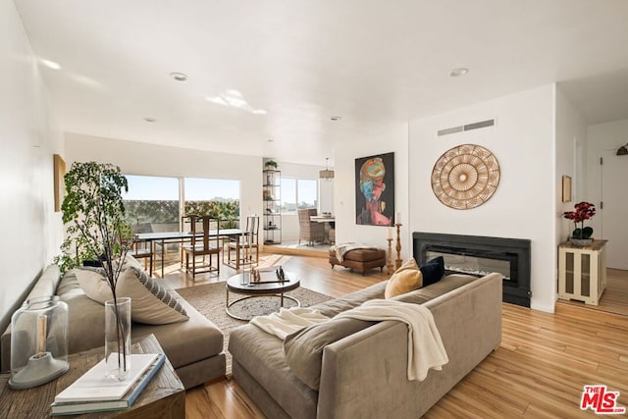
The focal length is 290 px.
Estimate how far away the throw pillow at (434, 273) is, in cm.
235.7
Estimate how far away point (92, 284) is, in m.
1.961
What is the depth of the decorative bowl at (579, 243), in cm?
352.9
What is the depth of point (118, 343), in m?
1.205
